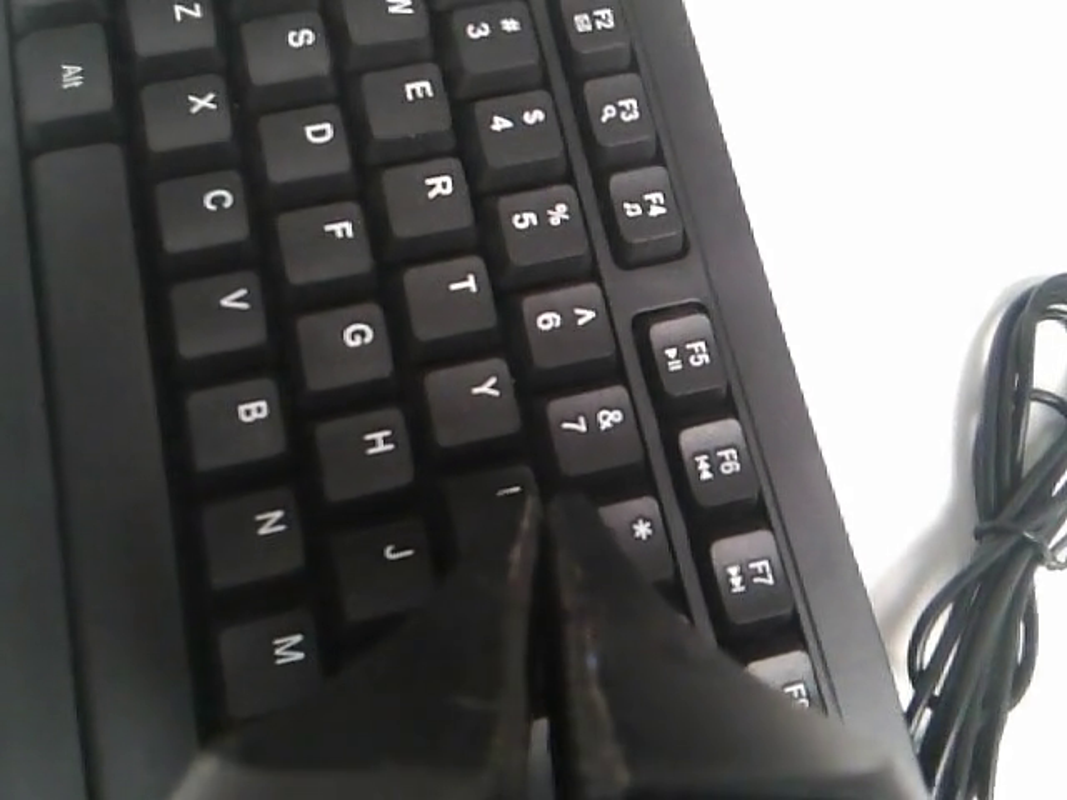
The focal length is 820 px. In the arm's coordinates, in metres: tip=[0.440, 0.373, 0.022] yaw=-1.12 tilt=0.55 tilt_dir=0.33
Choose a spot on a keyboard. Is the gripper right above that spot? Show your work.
Keyboard: at (335, 250)
Where the gripper would land: (535, 590)
Gap right in the picture ~ -0.035 m
Gap up in the picture ~ 0.056 m
Picture right, in the arm's axes = (cos(yaw), sin(yaw)) = (cos(-1.12), sin(-1.12)) = (0.436, -0.900)
Picture up, in the arm's axes = (-sin(yaw), cos(yaw)) = (0.900, 0.436)
Move = gap right * picture right + gap up * picture up = -0.035 * (0.436, -0.900) + 0.056 * (0.900, 0.436) = (0.035, 0.056) m
Target = tip + move = (0.440, 0.373) + (0.035, 0.056) = (0.475, 0.429) m
Distance to move = sqrt(0.035**2 + 0.056**2) = 0.066 m
Lined up (within 0.02 m)? 0.066 >= 0.02, so no
